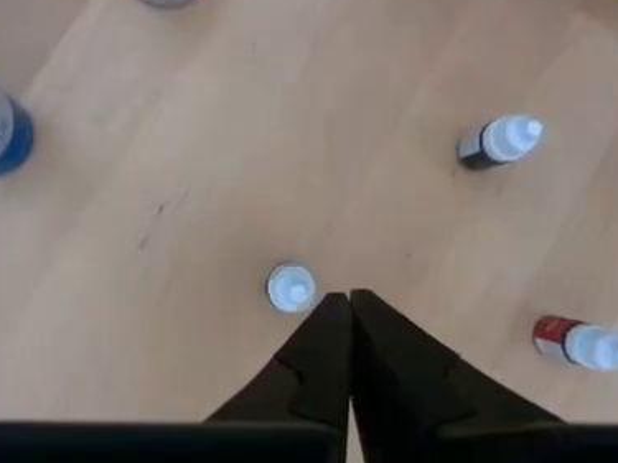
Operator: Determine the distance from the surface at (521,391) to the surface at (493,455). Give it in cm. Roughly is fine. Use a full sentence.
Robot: The distance separating the surface at (521,391) and the surface at (493,455) is roughly 22cm.
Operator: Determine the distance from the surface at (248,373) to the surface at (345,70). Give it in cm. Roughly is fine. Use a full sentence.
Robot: The distance separating the surface at (248,373) and the surface at (345,70) is roughly 14cm.
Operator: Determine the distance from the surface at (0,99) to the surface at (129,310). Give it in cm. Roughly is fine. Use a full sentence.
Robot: The distance separating the surface at (0,99) and the surface at (129,310) is roughly 9cm.
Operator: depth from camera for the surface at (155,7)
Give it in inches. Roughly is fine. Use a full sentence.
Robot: From where the picture was taken, the surface at (155,7) is about 9in away.
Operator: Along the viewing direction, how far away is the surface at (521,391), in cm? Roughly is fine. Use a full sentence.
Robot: From where the picture was taken, the surface at (521,391) is about 25cm away.
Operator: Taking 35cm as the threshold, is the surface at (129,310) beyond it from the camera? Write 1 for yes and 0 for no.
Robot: 0
